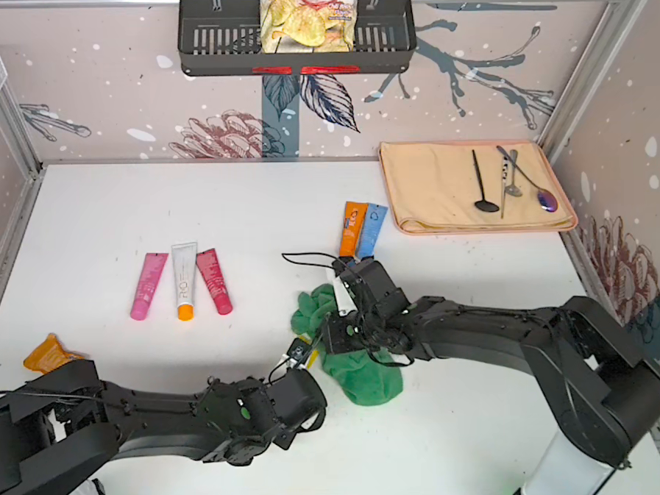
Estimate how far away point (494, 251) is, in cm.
108.0
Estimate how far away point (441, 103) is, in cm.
118.5
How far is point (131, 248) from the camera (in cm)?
107.8
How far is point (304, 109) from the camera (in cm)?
120.3
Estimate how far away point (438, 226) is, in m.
1.11
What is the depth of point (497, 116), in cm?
122.8
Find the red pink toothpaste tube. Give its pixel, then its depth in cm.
(207, 260), 105.1 cm
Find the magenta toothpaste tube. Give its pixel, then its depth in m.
(155, 262), 1.055 m
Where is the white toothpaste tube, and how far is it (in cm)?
(184, 254), 105.7 cm
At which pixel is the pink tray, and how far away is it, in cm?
(487, 186), 118.1 cm
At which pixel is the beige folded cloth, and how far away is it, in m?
(432, 186), 1.183 m
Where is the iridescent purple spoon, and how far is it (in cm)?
(548, 202), 114.0 cm
